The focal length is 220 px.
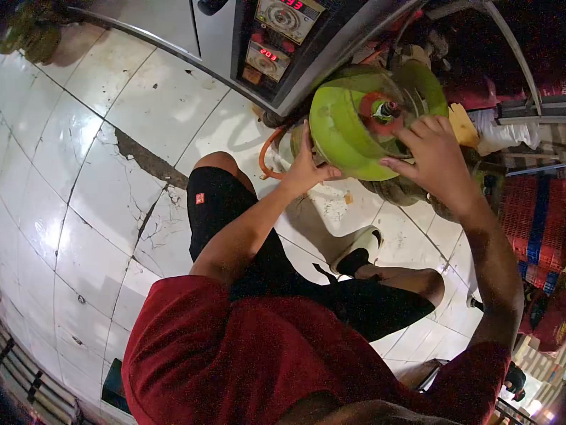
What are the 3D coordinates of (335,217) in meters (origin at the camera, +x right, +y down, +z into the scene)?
(0.213, 0.019, 0.867)

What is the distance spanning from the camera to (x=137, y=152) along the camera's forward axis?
65.6cm

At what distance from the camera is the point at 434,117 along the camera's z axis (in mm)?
252

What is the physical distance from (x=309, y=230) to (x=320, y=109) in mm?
547

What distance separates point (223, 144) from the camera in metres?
0.72

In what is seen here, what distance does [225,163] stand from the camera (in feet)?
1.58

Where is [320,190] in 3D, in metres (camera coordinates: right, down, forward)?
(0.143, -0.086, 0.832)

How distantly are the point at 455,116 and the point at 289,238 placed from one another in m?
1.04

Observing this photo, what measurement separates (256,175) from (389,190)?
49.6 centimetres

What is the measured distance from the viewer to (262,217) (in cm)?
43.4

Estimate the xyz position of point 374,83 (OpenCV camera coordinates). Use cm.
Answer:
(17.2, -24.1, 33.2)

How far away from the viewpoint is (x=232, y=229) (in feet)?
1.31

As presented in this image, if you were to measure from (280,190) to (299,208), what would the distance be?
37.1 centimetres

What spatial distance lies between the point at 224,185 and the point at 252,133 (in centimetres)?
34.0

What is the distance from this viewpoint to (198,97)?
26.39 inches

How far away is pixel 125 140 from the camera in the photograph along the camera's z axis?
63.2 centimetres

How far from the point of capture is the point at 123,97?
596mm

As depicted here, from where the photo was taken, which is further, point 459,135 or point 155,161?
point 459,135

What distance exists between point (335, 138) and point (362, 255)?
617 millimetres
